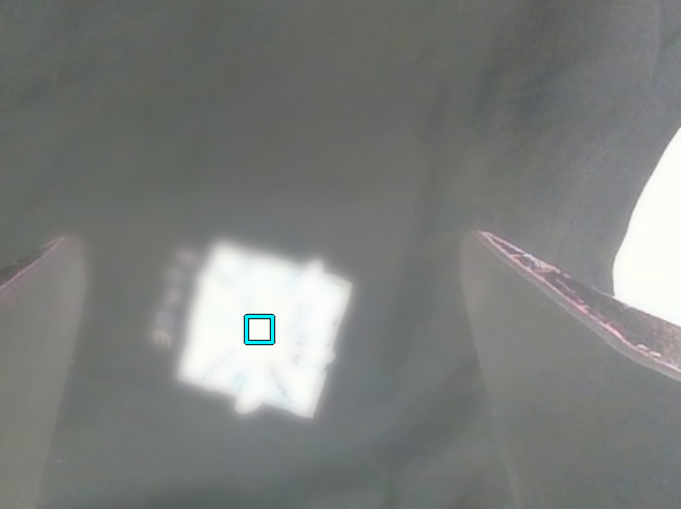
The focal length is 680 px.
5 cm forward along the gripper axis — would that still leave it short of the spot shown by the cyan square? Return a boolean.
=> True
